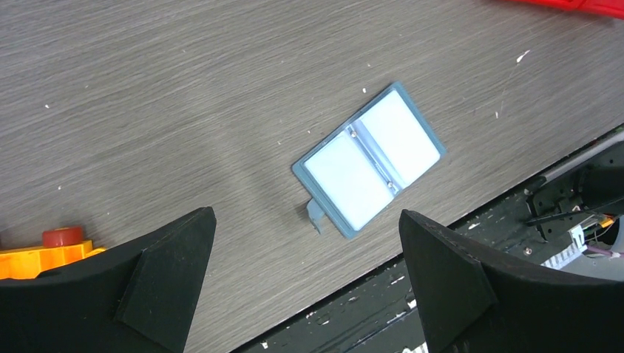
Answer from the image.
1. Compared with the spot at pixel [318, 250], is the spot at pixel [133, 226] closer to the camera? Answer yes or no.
Yes
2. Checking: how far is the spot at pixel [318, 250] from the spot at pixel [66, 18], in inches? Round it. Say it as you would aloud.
Thirteen inches
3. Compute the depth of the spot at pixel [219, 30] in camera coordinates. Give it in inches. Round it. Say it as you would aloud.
Thirteen inches
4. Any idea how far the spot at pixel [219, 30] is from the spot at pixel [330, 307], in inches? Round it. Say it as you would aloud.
Twelve inches
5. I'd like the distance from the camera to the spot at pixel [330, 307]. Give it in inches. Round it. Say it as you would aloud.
Fourteen inches
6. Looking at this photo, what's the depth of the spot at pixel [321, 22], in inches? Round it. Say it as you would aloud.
Fourteen inches
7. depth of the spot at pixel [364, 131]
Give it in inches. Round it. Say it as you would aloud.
Fourteen inches
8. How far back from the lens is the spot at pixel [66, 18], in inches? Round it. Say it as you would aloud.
Eleven inches
